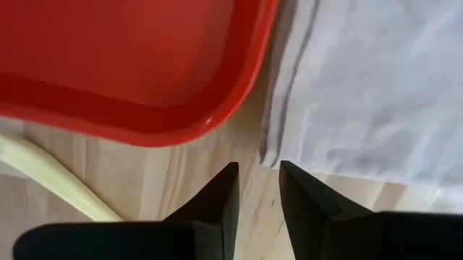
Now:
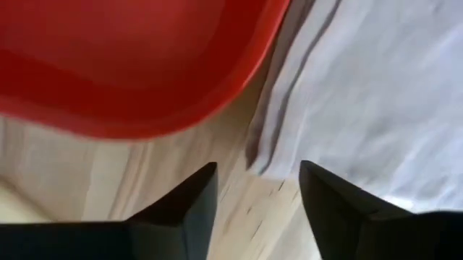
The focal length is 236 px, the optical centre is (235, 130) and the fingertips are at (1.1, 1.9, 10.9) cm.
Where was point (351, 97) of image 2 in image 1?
[346, 93]
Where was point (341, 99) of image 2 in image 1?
[338, 96]
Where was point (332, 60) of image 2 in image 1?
[321, 63]
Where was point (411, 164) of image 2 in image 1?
[424, 151]
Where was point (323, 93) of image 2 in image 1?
[318, 93]
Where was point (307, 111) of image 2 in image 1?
[306, 110]
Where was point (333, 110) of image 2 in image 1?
[332, 106]
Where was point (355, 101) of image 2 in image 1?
[351, 97]
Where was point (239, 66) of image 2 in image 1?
[240, 81]
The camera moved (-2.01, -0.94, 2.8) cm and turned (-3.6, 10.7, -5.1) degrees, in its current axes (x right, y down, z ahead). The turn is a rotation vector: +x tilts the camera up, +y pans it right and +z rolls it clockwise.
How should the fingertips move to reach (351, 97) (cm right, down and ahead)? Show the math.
In image 1: (346, 93)
Lens distortion: small
Without the rotation = (346, 93) rotated by (3.6, -10.7, 5.1) degrees = (300, 88)
Shift in x = 300 − 351 = -51 px
Pixels from centre = 300 − 235 = 65 px
Depth = (focal length × move right − pixels from centre × move ahead) ÷ shift = (236 × (-2.01) − 65 × 2.8) ÷ (-51) = (-474.36 − 182) ÷ (-51) = -656.36 ÷ (-51) = 12.9 cm
Right of the camera = (x − centre x) × depth ÷ focal length = (351 − 235) × 12.9 ÷ 236 = 6.3 cm
Down from the camera = (y − centre y) × depth ÷ focal length = (97 − 130) × 12.9 ÷ 236 = -1.8 cm
From the fingertips = (right, down, depth) − fingertips = (6.3, -1.8, 12.9) − (1.1, 1.9, 10.9) = (5.2, -3.7, 2.0) cm
Between the fingers? no
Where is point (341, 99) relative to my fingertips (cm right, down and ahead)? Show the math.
In image 1: (338, 96)
Lens distortion: small
Without the rotation = (338, 96) rotated by (3.6, -10.7, 5.1) degrees = (293, 90)
Shift in x = 293 − 341 = -48 px
Pixels from centre = 293 − 235 = 58 px
Depth = (focal length × move right − pixels from centre × move ahead) ÷ shift = (236 × (-2.01) − 58 × 2.8) ÷ (-48) = (-474.36 − 162.4) ÷ (-48) = -636.76 ÷ (-48) = 13.3 cm
Right of the camera = (x − centre x) × depth ÷ focal length = (341 − 235) × 13.3 ÷ 236 = 6.0 cm
Down from the camera = (y − centre y) × depth ÷ focal length = (99 − 130) × 13.3 ÷ 236 = -1.7 cm
From the fingertips = (right, down, depth) − fingertips = (6.0, -1.7, 13.3) − (1.1, 1.9, 10.9) = (4.9, -3.6, 2.4) cm
Between the fingers? no
